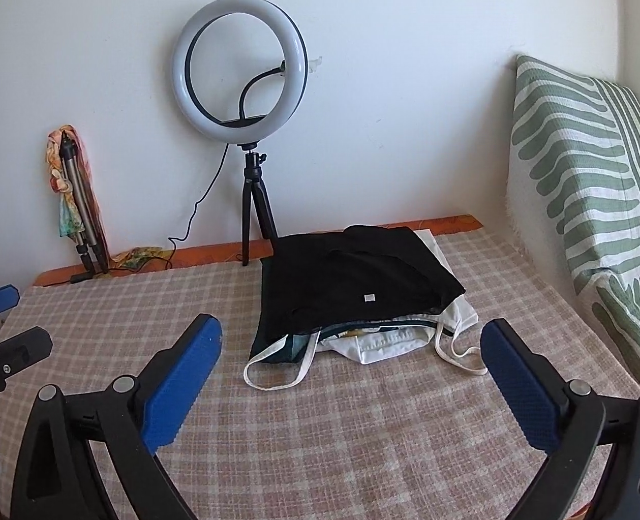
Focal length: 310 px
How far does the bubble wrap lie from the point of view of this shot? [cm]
I can't see the bubble wrap here.
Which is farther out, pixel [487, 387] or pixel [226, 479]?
Comparing pixel [226, 479] and pixel [487, 387], the more distant object is pixel [487, 387].
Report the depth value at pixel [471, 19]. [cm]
The z-distance from the camera to pixel [471, 19] is 43.3 cm.
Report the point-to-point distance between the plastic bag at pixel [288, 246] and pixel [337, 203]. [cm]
I can't find the plastic bag in this picture.
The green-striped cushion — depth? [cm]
The green-striped cushion has a depth from the camera of 42.6 cm.
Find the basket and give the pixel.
I'd need a view that shows the basket, and this one doesn't.
